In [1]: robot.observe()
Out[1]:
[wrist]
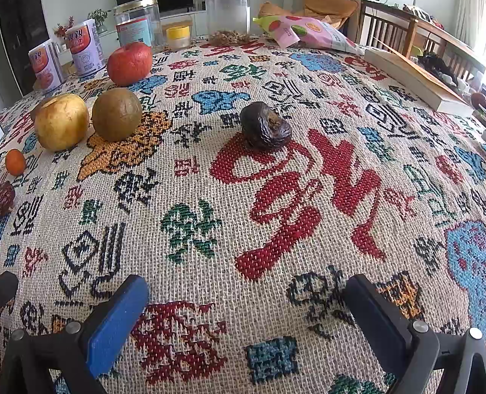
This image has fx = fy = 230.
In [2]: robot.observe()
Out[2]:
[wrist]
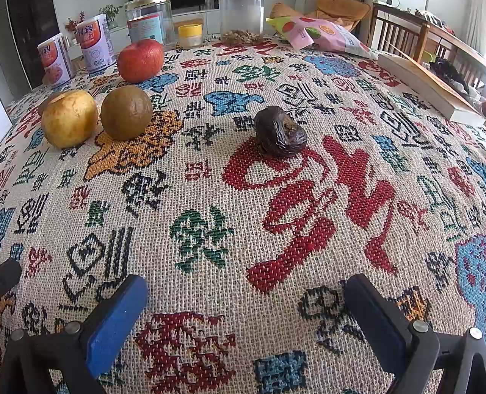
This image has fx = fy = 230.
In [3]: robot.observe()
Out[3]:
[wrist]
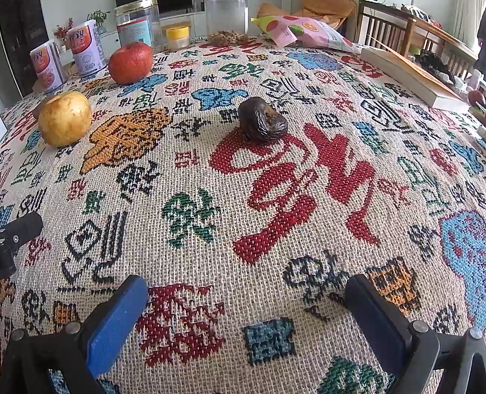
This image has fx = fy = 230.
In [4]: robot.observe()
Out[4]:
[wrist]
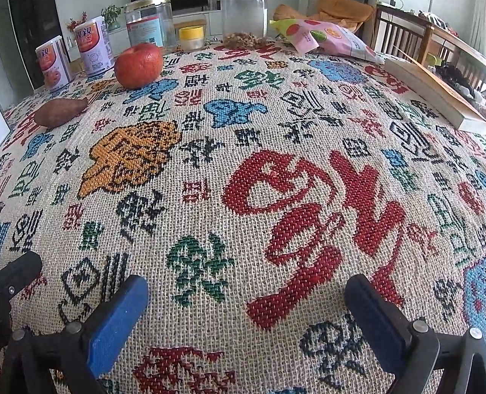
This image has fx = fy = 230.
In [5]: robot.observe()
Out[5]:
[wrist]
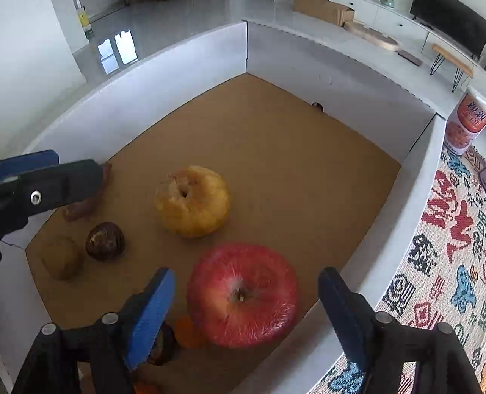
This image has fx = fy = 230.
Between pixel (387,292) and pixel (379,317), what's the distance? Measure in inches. Approximately 6.4 inches.
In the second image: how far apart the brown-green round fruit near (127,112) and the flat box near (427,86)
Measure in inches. Approximately 15.8 inches.
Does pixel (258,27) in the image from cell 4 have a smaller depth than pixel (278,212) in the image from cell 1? No.
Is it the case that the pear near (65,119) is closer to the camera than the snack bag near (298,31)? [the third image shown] Yes.
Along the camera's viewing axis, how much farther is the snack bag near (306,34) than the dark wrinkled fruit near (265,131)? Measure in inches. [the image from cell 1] Approximately 7.1 inches.
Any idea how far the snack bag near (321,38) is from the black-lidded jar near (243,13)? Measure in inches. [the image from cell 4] Approximately 5.4 inches.
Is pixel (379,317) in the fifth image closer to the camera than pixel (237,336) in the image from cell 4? Yes.
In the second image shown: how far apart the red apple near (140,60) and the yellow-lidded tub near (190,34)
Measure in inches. Approximately 6.7 inches.
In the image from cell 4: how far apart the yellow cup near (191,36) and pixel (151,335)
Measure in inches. Approximately 17.0 inches.
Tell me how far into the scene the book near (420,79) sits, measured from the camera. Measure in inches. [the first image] Approximately 9.8 inches.
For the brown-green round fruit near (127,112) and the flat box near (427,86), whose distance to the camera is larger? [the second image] The flat box.
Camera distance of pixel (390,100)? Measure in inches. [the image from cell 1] Approximately 9.2 inches.
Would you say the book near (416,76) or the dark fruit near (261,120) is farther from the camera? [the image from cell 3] The book.
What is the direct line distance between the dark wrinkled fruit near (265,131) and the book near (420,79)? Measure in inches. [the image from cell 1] Approximately 12.2 inches.
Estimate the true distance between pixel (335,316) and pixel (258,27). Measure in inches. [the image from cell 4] Approximately 16.8 inches.
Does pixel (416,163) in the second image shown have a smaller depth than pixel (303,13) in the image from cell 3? Yes.
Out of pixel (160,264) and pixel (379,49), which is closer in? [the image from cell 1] Pixel (160,264).
